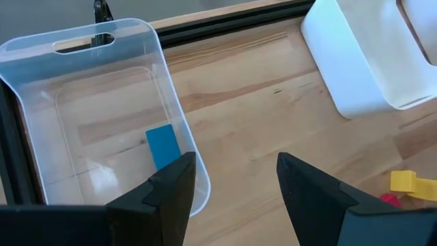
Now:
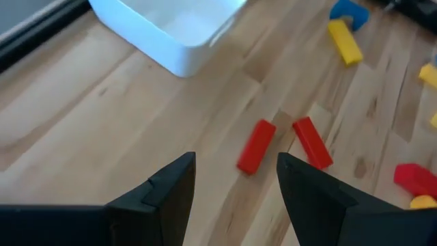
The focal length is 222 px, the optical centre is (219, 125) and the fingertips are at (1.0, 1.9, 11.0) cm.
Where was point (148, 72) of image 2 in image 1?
[317, 95]
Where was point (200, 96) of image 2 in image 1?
[348, 140]
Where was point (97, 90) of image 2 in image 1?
[274, 88]
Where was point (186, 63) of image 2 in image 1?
[359, 111]
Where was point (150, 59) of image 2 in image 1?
[324, 86]
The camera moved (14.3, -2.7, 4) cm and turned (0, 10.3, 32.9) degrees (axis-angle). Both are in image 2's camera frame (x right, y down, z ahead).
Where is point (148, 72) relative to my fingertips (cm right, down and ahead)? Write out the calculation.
In image 1: (317, 95)
Lens distortion: small
Corrected for the turn = (317, 95) rotated by (0, -10.3, -32.9) degrees = (245, 61)
Parallax in x = 245 - 148 = 97 px
Pixels from centre = 245 - 219 = 26 px
Depth = (focal length * move right - pixels from centre * move ahead) / parallax = (222 * 14.3 - 26 * 4) / 97 = (3174.6 - 104) / 97 = 3070.6 / 97 = 31.7 cm
Right of the camera = (x - centre x) * depth / focal length = (148 - 219) * 31.7 / 222 = -10.1 cm
Down from the camera = (y - centre y) * depth / focal length = (72 - 125) * 31.7 / 222 = -7.6 cm
Offset = (right, down, depth) - fingertips = (-10.1, -7.6, 31.7) - (1.0, 1.9, 11.0) = (-11.1, -9.5, 20.7) cm
Between the fingers? no
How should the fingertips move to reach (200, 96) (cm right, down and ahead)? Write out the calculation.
In image 1: (348, 140)
Lens distortion: small
Corrected for the turn = (348, 140) rotated by (0, -10.3, -32.9) degrees = (290, 83)
Parallax in x = 290 - 200 = 90 px
Pixels from centre = 290 - 219 = 71 px
Depth = (focal length * move right - pixels from centre * move ahead) / parallax = (222 * 14.3 - 71 * 4) / 90 = (3174.6 - 284) / 90 = 2890.6 / 90 = 32.1 cm
Right of the camera = (x - centre x) * depth / focal length = (200 - 219) * 32.1 / 222 = -2.7 cm
Down from the camera = (y - centre y) * depth / focal length = (96 - 125) * 32.1 / 222 = -4.2 cm
Offset = (right, down, depth) - fingertips = (-2.7, -4.2, 32.1) - (1.0, 1.9, 11.0) = (-3.7, -6.1, 21.1) cm
Between the fingers? no
